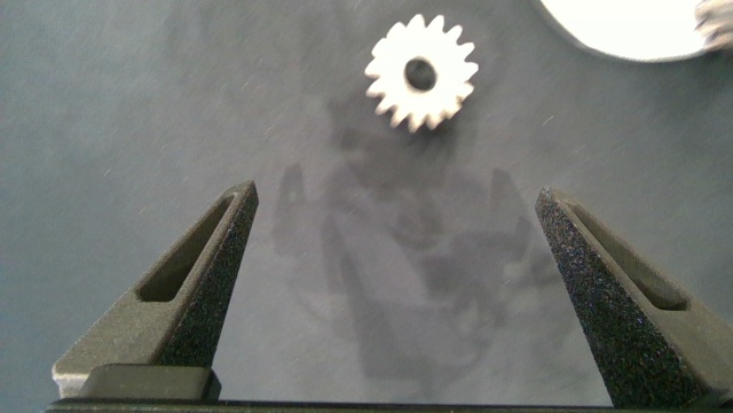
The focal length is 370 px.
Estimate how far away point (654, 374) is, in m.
0.072
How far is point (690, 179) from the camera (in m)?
0.182
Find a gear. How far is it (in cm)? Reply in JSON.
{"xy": [420, 70], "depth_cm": 17.1}
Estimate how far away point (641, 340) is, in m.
0.076
